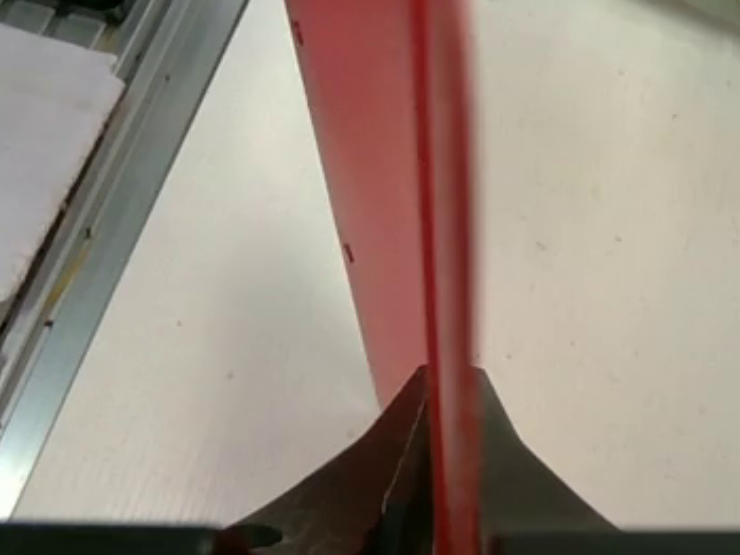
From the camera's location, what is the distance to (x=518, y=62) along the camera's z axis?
19.61 inches

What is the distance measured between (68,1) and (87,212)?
0.13 meters

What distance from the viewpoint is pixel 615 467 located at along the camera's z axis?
40.0cm

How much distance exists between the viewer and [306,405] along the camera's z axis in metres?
0.41

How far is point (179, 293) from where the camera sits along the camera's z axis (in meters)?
0.44

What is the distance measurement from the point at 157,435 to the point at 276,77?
212mm

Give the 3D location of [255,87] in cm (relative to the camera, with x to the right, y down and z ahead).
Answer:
(-6.3, -10.7, 48.5)

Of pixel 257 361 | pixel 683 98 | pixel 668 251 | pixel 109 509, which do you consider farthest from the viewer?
pixel 683 98

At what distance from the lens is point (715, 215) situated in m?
0.46

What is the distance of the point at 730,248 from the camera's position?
0.45 metres

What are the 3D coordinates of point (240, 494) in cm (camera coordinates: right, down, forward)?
(-5.9, 10.1, 39.5)

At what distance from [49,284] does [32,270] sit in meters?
0.01

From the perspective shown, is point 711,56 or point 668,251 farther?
point 711,56

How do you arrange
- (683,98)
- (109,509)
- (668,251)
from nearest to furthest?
(109,509)
(668,251)
(683,98)

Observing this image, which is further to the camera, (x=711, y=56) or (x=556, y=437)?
(x=711, y=56)

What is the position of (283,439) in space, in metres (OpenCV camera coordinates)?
(-0.041, 0.078, 0.406)

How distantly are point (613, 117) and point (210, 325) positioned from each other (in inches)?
10.20

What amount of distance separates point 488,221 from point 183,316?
16.7 centimetres

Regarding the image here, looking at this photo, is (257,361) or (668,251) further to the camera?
(668,251)

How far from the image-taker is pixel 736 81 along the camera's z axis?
49.6cm

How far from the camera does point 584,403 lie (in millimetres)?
413

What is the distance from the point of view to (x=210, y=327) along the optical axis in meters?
0.43

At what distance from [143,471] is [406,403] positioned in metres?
0.30
